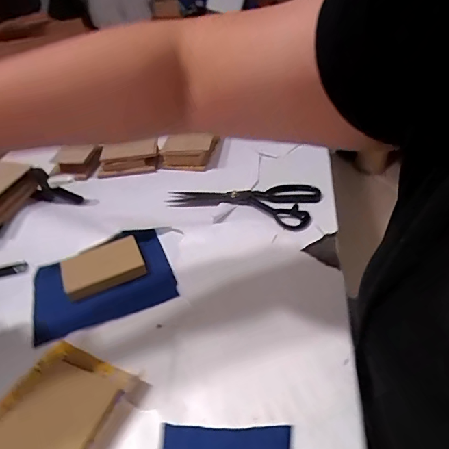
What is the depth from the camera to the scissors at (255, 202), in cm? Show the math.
Opposite edges: (166, 201), (320, 201)
True size across the view ≈ 24.8 cm
Size in pixels = 320 − 166 = 154 px
Focal length ≈ 400 px
Distance from the camera = focal length × true size ÷ size in pixels = 400 × 24.8 ÷ 154 = 64.4 cm
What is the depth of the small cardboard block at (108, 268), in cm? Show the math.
Opposite edges: (62, 282), (141, 253)
True size across the view ≈ 11.5 cm
Size in pixels = √((141 − 62)² + (282 − 253)²) = 84 px
Distance from the camera = focal length × true size ÷ size in pixels = 400 × 11.5 ÷ 84 = 54.8 cm
